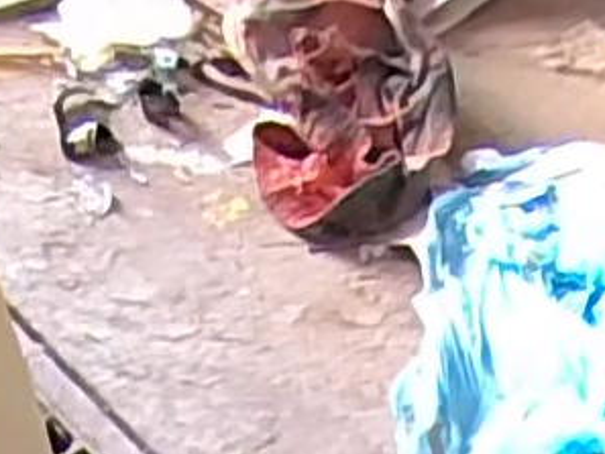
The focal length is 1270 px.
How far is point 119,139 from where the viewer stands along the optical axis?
1370mm

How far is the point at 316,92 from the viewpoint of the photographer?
1301mm

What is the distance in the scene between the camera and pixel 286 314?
115.9 cm

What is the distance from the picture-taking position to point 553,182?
1.23 m

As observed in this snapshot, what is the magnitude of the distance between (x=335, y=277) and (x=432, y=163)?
0.491ft

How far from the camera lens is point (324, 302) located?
1.17 m

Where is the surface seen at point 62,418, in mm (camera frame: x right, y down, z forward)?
(-194, 155, 1045)

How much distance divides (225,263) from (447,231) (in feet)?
0.70

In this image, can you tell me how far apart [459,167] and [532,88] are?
20.4cm

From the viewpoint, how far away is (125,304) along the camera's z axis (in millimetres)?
1160

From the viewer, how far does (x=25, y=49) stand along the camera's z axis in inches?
58.89

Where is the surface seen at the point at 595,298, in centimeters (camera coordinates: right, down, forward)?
(25.4, 6.2, 109.1)

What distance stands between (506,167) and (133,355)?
41.1 centimetres

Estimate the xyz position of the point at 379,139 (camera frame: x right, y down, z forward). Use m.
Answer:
(0.076, -0.086, 1.248)

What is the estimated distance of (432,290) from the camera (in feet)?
3.79

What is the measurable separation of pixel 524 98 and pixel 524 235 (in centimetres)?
25.2

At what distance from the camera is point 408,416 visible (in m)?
1.05
